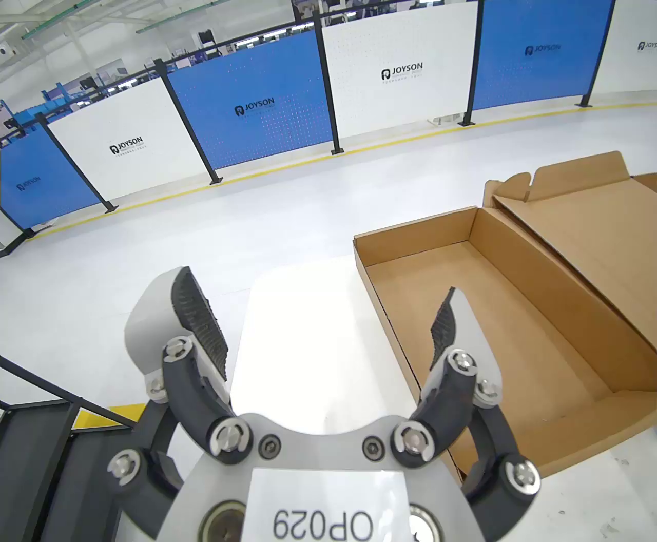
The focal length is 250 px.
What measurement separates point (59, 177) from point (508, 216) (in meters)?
3.811

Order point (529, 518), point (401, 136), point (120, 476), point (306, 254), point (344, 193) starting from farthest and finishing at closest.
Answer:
point (401, 136)
point (344, 193)
point (306, 254)
point (529, 518)
point (120, 476)

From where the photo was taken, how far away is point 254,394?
0.979 ft

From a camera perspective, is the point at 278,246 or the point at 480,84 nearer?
the point at 278,246

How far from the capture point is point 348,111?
2.258 m

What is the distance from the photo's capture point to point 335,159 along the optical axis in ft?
8.056

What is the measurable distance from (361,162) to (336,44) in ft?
3.042

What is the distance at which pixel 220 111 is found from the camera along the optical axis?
90.88 inches

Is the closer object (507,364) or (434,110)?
(507,364)

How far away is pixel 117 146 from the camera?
236.3 cm

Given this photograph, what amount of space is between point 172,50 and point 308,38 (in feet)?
5.690

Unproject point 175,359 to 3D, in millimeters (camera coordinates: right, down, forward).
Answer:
(-48, 29, 83)

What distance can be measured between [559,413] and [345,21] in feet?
8.648

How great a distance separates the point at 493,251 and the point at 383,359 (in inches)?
10.02

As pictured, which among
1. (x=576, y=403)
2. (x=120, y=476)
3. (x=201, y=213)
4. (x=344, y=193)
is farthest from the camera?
(x=201, y=213)

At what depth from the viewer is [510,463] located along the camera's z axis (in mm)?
65

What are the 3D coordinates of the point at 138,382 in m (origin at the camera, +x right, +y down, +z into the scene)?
(-0.875, 0.527, 1.168)

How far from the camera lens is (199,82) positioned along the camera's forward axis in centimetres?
213.1

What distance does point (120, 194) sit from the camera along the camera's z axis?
267.1 cm

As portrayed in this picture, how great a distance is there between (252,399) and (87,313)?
1.942 metres

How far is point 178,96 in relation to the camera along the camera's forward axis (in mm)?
2192

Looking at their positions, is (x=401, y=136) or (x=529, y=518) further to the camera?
(x=401, y=136)

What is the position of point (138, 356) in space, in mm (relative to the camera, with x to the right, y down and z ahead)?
(-68, 31, 91)
